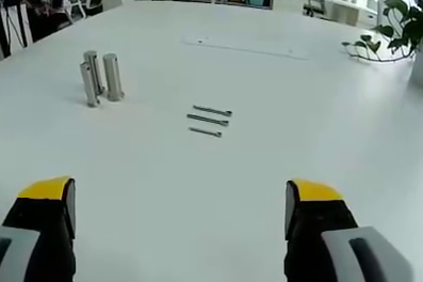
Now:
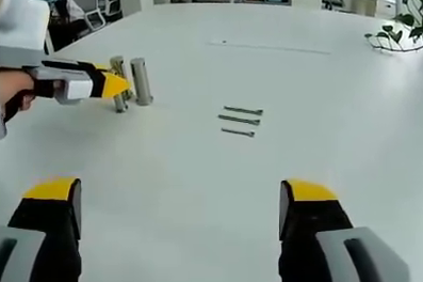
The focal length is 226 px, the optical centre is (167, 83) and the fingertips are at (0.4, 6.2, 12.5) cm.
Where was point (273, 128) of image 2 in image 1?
[241, 130]
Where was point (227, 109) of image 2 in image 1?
[196, 108]
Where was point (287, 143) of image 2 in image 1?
[255, 146]
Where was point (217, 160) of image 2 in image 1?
[184, 159]
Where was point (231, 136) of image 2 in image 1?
[199, 136]
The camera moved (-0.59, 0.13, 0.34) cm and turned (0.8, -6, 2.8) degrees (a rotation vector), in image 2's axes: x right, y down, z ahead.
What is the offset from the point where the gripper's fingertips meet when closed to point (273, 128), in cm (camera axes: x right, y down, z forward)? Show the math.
In image 1: (241, 130)
Lens distortion: too large to triangulate
Depth by eye ≈ 23.9 cm
Right of the camera ≈ 12.3 cm
Down from the camera ≈ 5.3 cm
From the fingertips = (right, down, depth) - fingertips = (12.3, 5.3, 23.9) - (0.4, 6.2, 12.5) = (11.9, -0.9, 11.4) cm
Between the fingers? no
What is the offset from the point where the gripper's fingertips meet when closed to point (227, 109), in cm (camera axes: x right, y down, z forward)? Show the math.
In image 1: (196, 108)
Lens distortion: small
With the camera's turn undone = (196, 108) rotated by (-0.8, 6, -2.8) degrees = (222, 110)
Disparity in x = 222 - 227 = -5 px, too small to triangulate
Depth by eye ≈ 28.5 cm
Right of the camera ≈ 7.7 cm
Down from the camera ≈ 3.4 cm
From the fingertips = (right, down, depth) - fingertips = (7.7, 3.4, 28.5) - (0.4, 6.2, 12.5) = (7.3, -2.8, 16.0) cm
Between the fingers? no
